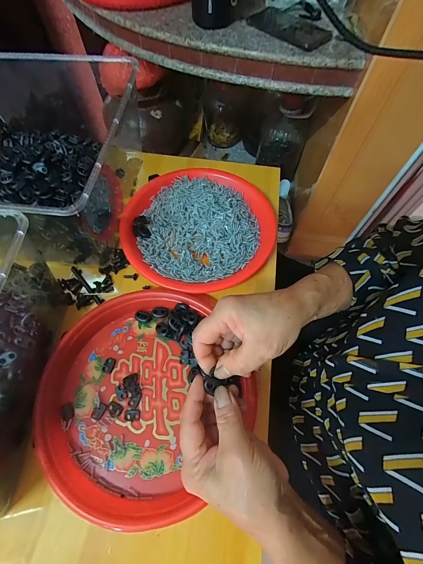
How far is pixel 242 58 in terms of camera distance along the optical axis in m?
0.527

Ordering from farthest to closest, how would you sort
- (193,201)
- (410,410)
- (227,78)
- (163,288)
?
1. (227,78)
2. (193,201)
3. (163,288)
4. (410,410)

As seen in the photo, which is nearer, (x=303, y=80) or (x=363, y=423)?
(x=363, y=423)

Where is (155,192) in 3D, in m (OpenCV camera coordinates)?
(-0.094, -0.149, 0.447)

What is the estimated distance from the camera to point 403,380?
0.687 ft

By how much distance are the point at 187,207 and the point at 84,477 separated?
36.3 cm

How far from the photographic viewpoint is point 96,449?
289mm

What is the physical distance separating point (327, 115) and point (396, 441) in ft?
3.142

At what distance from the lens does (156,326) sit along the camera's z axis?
347 mm

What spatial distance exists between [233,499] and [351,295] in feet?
0.718

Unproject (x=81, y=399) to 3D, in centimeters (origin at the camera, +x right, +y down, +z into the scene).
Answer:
(-15.3, 13.9, 31.2)

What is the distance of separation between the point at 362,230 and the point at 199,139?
2.539ft

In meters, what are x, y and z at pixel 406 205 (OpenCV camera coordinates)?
(0.532, -0.211, 0.752)

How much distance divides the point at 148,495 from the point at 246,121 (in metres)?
1.199

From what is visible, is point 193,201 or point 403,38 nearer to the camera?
point 193,201

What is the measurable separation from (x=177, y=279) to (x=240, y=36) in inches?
20.19

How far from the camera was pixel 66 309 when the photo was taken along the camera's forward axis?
364 millimetres

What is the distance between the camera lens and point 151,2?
0.551 meters

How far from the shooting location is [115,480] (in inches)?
10.93

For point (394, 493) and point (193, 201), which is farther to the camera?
point (193, 201)

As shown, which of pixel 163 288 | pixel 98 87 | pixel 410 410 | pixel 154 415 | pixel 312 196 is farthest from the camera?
pixel 98 87

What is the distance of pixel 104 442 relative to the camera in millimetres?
292

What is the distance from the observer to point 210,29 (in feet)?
1.762
